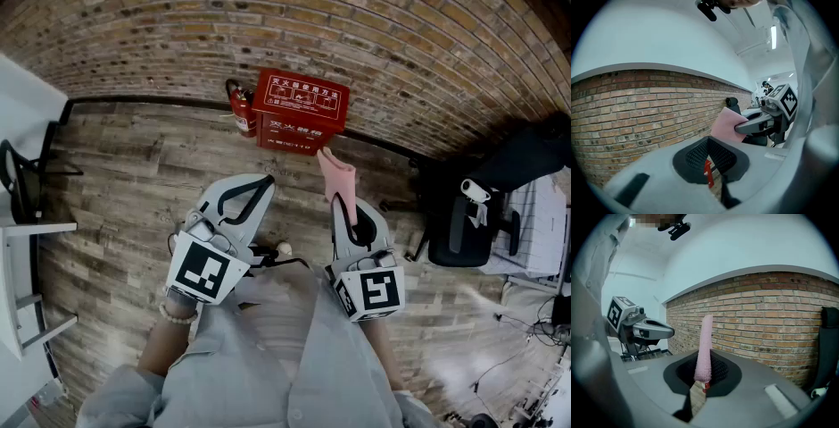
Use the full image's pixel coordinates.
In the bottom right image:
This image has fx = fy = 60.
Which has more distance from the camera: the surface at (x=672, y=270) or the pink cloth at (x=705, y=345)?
the surface at (x=672, y=270)
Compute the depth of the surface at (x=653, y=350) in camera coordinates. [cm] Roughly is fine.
142cm
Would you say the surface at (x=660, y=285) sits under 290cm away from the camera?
yes
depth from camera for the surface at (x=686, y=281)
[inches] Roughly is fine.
30in
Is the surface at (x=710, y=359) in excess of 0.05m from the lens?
yes
